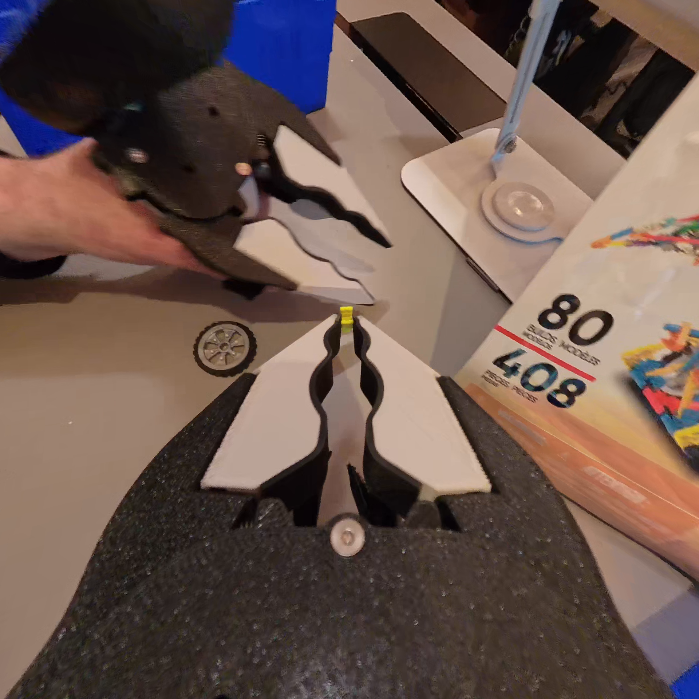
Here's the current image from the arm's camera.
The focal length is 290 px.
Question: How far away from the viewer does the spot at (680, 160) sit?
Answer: Close to 4.6 inches.

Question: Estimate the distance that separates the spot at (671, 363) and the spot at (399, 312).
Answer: 6.5 inches or so.

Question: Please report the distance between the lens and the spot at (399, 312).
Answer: That's 10.0 inches.

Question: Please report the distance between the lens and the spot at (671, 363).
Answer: The spot at (671, 363) sits about 5.7 inches away.

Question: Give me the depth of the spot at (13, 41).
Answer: About 3.2 inches.

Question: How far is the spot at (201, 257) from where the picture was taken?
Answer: 5.8 inches, roughly.

